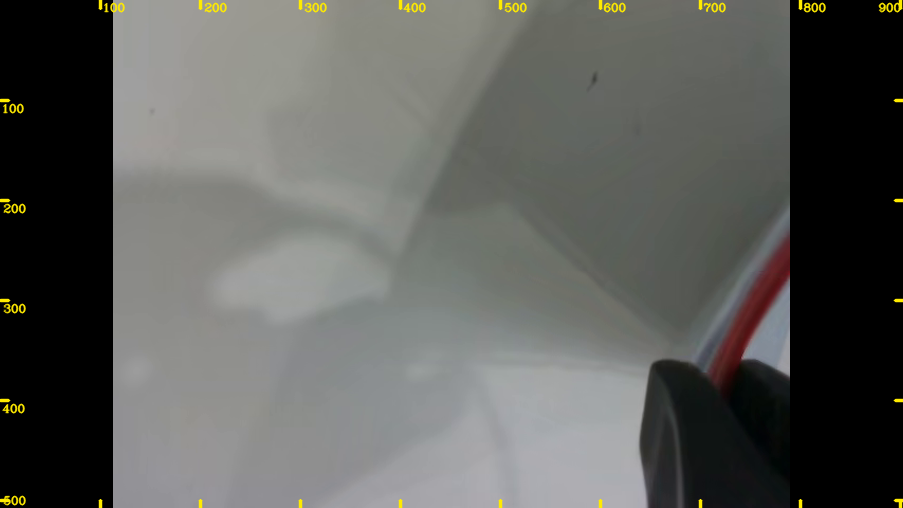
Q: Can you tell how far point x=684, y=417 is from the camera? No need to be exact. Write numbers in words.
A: Eleven centimetres
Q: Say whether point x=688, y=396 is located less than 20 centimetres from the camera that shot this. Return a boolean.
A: True
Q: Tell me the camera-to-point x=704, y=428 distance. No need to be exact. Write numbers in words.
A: Ten centimetres
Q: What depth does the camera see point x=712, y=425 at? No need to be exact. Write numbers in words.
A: Ten centimetres
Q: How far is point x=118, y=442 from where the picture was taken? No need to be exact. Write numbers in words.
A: Twenty centimetres
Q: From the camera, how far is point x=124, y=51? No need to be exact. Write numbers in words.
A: Nineteen centimetres
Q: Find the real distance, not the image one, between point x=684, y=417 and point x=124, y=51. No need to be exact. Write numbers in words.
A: Eighteen centimetres
